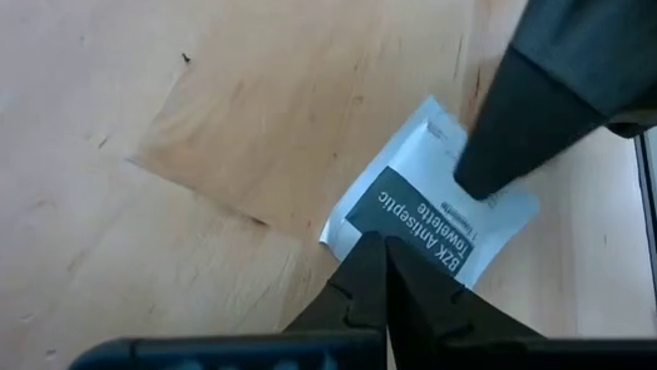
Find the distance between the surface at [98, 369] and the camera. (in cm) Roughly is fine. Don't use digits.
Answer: Four centimetres.
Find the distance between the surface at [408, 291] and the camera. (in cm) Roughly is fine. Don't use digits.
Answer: Eight centimetres.
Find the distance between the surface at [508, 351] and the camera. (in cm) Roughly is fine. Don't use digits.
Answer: Four centimetres.
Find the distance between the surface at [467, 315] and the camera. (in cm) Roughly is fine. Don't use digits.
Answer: Six centimetres.
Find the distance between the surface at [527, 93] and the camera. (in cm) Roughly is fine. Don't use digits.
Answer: Nine centimetres.
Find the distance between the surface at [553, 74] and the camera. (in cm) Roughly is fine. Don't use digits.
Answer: Nine centimetres.
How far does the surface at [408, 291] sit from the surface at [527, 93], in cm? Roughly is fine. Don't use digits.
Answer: Five centimetres.
